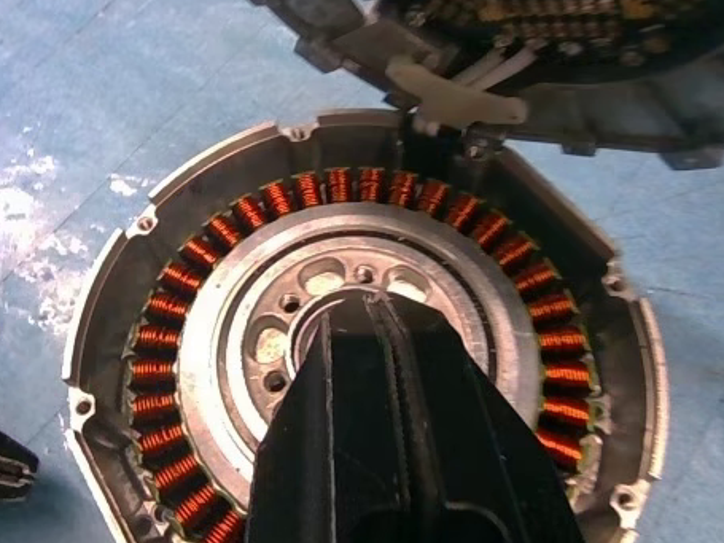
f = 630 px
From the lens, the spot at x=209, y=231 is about 12.0 centimeters away.
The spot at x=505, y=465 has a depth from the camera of 6.5 centimeters.
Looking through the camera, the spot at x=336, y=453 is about 6.4 centimeters away.
